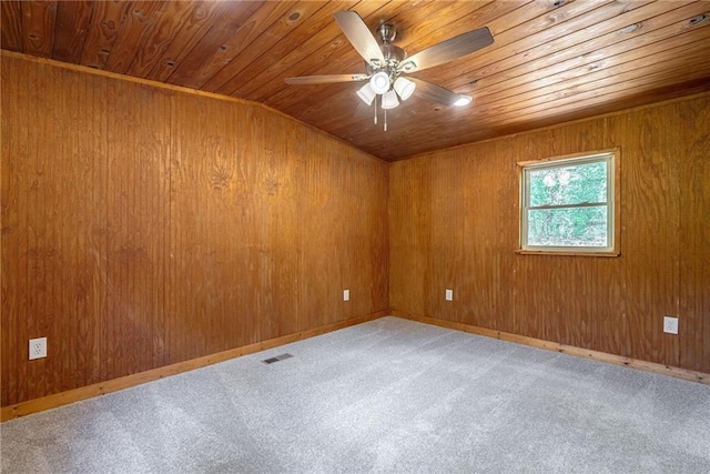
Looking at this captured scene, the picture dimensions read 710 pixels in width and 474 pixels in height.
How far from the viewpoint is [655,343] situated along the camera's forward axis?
276cm

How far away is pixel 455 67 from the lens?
2.30 meters

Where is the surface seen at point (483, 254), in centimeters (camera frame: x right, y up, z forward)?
(145, -20, 380)

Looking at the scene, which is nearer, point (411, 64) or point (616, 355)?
point (411, 64)

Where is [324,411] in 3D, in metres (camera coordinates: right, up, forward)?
(-0.19, -1.09, 2.10)

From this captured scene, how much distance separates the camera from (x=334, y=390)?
94.2 inches

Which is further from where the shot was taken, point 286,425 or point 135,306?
point 135,306

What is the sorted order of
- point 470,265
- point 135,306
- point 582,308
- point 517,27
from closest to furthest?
point 517,27, point 135,306, point 582,308, point 470,265

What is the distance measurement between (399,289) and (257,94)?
9.71 ft

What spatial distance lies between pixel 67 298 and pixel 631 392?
3.94 m

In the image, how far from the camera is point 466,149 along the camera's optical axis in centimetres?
392

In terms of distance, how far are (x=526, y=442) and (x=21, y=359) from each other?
119 inches

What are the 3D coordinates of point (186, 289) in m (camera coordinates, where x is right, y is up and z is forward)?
(-1.39, -0.43, 2.77)

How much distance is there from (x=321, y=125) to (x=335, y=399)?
269 cm

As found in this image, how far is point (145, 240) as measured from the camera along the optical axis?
8.40 feet

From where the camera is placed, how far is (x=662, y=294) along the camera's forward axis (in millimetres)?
2734

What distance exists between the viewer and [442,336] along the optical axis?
12.1 feet

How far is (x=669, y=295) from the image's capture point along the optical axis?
8.89ft

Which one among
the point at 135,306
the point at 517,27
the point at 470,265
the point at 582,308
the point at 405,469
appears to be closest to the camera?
the point at 405,469

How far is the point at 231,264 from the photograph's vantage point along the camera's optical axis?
3.04 metres

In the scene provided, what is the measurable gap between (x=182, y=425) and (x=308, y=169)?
2590mm

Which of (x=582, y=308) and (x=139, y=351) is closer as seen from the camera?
(x=139, y=351)

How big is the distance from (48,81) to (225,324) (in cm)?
213
